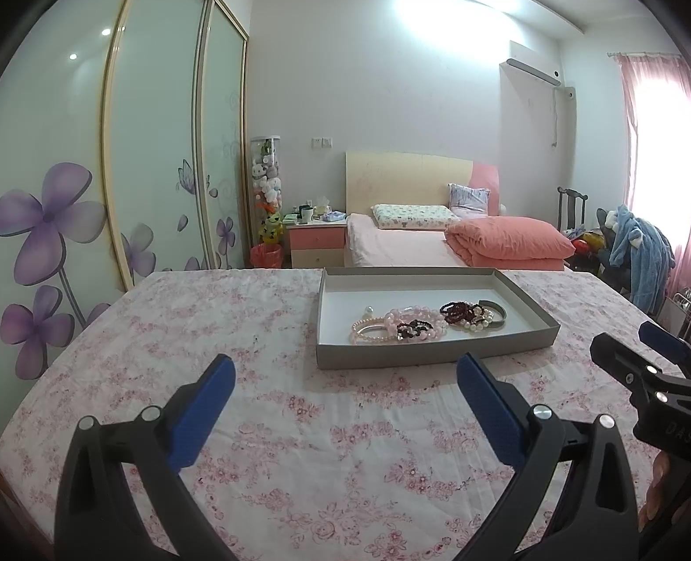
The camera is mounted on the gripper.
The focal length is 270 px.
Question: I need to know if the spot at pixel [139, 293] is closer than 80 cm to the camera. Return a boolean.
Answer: true

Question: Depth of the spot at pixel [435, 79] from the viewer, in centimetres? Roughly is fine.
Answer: 185

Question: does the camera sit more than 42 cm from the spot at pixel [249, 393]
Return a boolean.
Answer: false

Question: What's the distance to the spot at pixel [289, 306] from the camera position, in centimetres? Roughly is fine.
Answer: 41

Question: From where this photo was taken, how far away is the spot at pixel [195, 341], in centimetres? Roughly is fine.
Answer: 32

